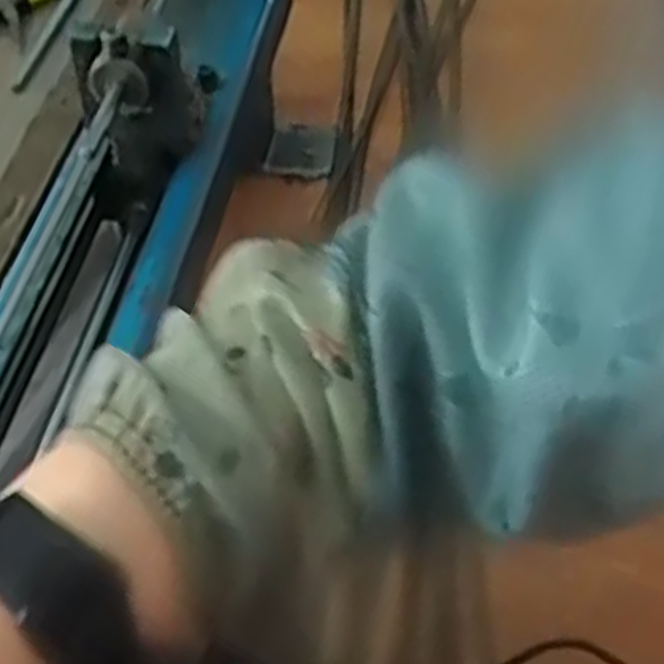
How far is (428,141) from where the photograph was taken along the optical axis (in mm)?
842

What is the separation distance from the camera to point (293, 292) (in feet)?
0.922

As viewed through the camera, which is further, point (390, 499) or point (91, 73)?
point (91, 73)

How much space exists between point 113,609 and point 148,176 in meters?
0.374

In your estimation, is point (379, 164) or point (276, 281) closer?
point (276, 281)

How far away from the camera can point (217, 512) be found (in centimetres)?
25.6

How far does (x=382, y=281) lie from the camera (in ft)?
0.906

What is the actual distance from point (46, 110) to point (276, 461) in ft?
1.815

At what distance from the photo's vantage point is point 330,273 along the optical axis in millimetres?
289

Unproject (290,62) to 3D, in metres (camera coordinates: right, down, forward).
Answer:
(-0.033, -0.217, 0.883)

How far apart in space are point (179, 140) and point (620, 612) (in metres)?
0.339

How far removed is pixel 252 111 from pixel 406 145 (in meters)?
0.156

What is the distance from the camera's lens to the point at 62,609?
9.62 inches

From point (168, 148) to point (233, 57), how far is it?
0.195 m

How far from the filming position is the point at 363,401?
271mm

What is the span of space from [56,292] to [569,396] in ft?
1.151

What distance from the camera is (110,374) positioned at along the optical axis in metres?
0.279

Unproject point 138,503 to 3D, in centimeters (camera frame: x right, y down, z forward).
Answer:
(-4.7, 4.2, 25.3)

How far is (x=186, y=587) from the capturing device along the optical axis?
0.841ft

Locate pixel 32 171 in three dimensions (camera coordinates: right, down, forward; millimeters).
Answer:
(-195, -103, 703)

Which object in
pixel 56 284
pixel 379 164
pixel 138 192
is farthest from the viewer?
pixel 379 164

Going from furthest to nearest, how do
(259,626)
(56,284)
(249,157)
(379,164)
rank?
(379,164) > (249,157) > (56,284) > (259,626)

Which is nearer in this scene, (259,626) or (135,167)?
(259,626)
